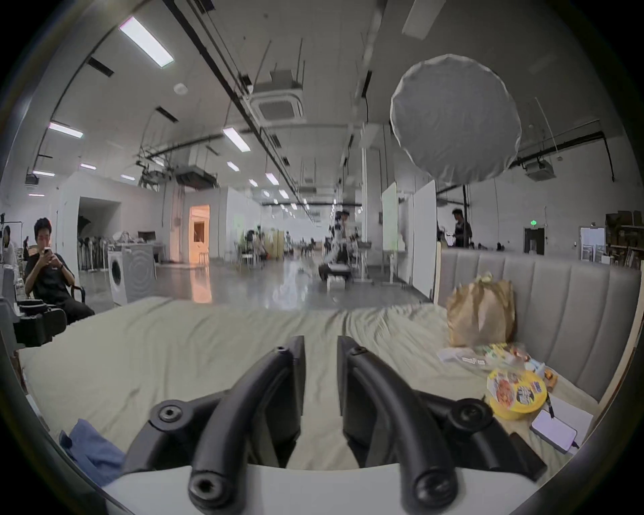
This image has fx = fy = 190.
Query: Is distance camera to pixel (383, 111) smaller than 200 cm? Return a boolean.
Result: false
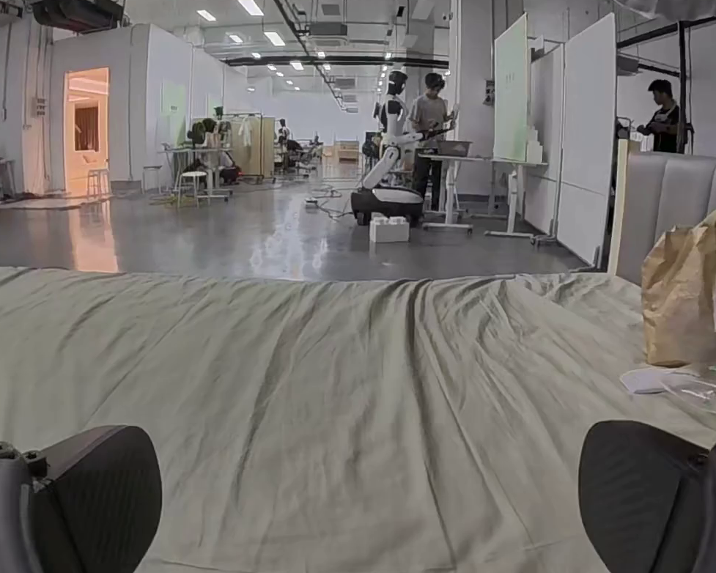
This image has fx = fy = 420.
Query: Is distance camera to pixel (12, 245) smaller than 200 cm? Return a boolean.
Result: false
